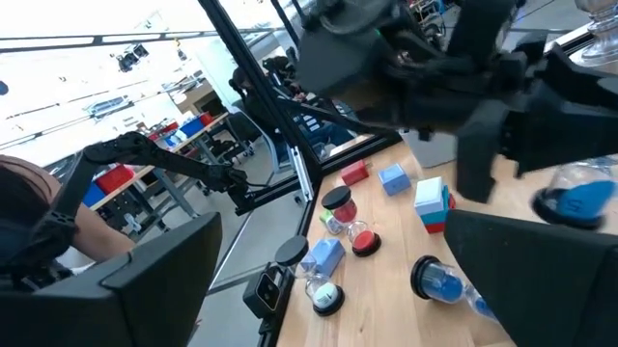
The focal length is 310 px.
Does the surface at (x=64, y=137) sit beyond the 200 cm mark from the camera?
Yes
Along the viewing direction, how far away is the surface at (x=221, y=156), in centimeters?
497.4 cm
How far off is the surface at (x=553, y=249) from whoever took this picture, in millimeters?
67 mm
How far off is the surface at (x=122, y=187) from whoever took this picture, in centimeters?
305.8 cm
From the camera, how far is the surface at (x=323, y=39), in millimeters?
219 mm
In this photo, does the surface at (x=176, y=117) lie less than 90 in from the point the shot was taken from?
No
